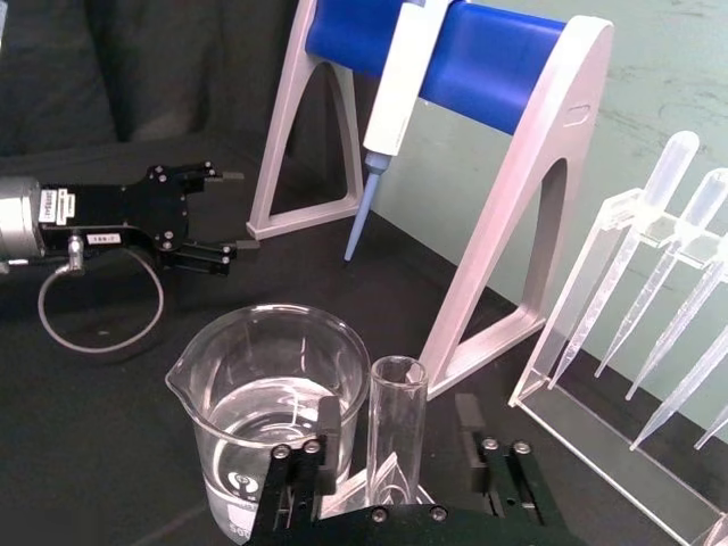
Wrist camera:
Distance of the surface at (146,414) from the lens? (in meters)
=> 0.334
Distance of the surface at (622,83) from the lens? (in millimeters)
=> 606
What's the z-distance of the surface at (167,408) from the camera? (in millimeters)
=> 338
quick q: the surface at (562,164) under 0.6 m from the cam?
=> yes
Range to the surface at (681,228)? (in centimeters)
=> 25.5
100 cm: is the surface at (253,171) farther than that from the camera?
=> no
